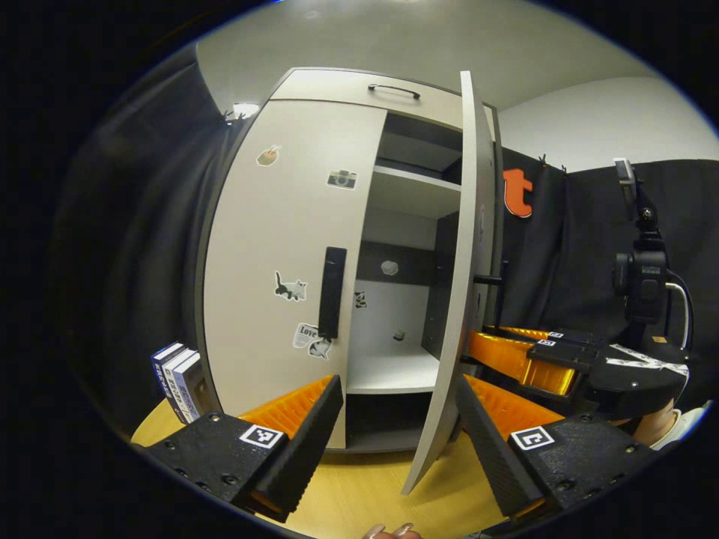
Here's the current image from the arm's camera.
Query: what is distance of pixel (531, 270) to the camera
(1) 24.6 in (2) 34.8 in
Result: (2) 34.8 in
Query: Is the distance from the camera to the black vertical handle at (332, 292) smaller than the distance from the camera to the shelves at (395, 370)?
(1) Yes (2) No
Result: (1) Yes
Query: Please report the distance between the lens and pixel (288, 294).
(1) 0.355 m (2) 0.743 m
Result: (1) 0.355 m
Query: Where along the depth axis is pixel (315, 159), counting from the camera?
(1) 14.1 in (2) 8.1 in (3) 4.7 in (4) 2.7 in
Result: (1) 14.1 in
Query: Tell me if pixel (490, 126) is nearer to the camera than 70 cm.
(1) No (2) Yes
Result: (2) Yes
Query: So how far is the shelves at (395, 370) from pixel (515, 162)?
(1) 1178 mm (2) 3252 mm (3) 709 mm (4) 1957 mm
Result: (1) 1178 mm
